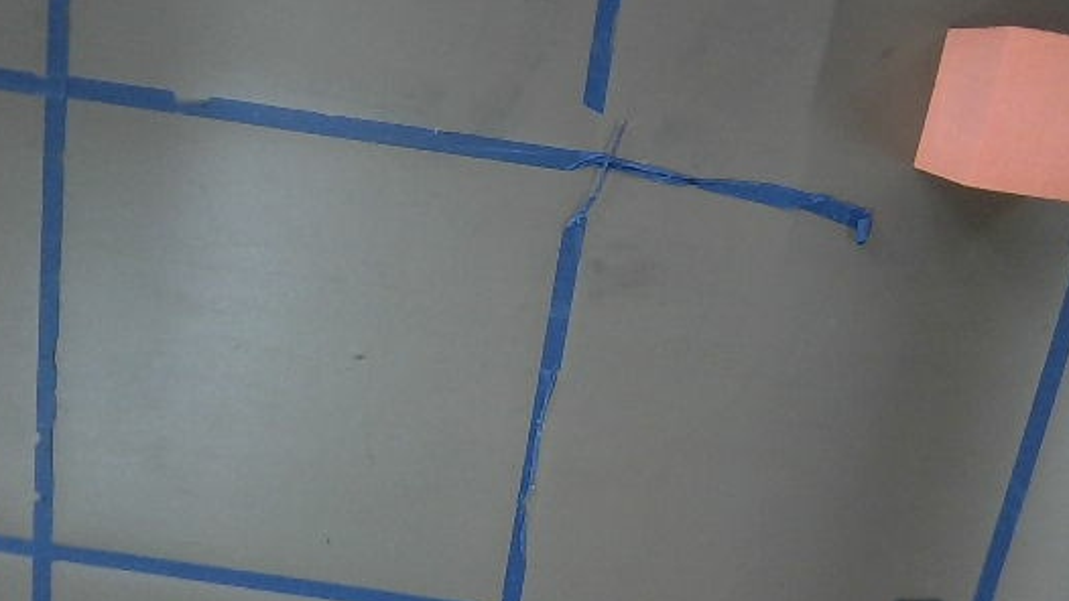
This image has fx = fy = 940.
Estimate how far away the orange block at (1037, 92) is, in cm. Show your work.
Physical size ≈ 6.3 cm
Edge pixels: (1021, 196), (1047, 31)
Apparent size = sqrt((1047 - 1021)^2 + (196 - 31)^2) = 167 px
Distance = focal length * physical size / apparent size = 940 * 6.3 / 167 = 35.5 cm
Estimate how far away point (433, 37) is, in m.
0.419
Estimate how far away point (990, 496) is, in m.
0.466
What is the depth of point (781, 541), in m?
0.475
